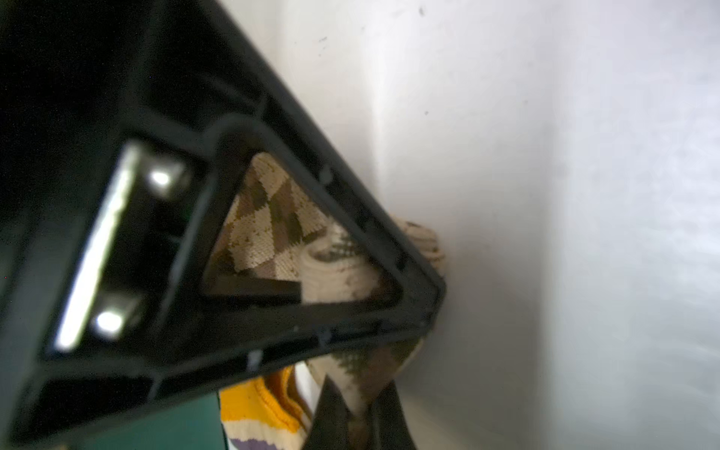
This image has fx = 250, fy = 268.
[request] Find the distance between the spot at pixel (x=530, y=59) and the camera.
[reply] Relative to the camera, the spot at pixel (x=530, y=59) sits at a depth of 0.061 meters.
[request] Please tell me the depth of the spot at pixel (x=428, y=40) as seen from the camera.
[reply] From the viewpoint of this photo, the spot at pixel (x=428, y=40) is 0.076 meters away.
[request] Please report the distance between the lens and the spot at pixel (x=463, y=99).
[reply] The camera sees the spot at pixel (x=463, y=99) at a depth of 0.072 meters.
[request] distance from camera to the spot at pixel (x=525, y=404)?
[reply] The depth of the spot at pixel (x=525, y=404) is 0.069 meters.
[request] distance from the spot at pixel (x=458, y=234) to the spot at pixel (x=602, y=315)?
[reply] From the spot at pixel (x=458, y=234) to the spot at pixel (x=602, y=315) it is 0.036 meters.
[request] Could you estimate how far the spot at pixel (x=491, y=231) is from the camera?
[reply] The distance between the lens and the spot at pixel (x=491, y=231) is 0.071 meters.
